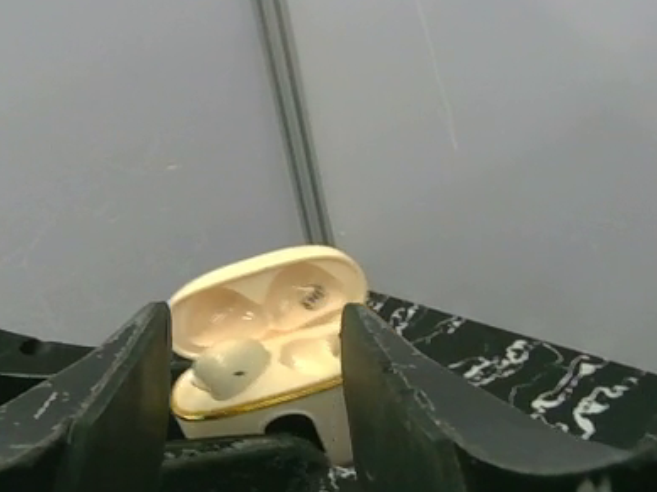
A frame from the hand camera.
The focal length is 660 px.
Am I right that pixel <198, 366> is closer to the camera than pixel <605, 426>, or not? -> yes
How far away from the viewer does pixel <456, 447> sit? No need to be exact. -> approx. 7 centimetres
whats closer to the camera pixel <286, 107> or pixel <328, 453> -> pixel <328, 453>
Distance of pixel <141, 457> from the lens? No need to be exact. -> approx. 11 centimetres
